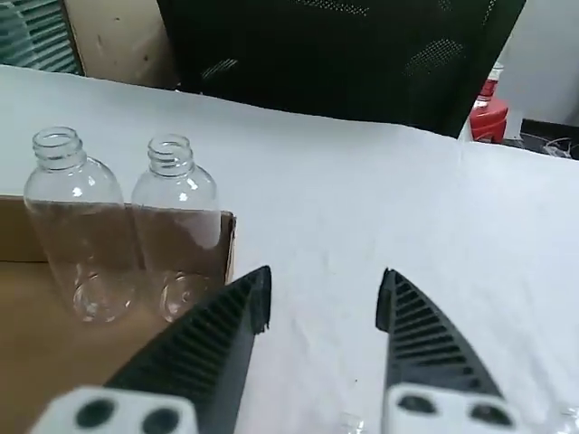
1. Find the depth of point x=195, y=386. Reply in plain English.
About 84 mm.
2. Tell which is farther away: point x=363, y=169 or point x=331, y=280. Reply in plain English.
Looks like point x=363, y=169.
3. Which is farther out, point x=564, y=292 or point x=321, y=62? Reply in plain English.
Farther: point x=321, y=62
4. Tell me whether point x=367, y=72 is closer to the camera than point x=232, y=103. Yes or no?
No.
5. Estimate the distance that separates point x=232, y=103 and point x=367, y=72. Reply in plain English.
Roughly 187 mm in a straight line.
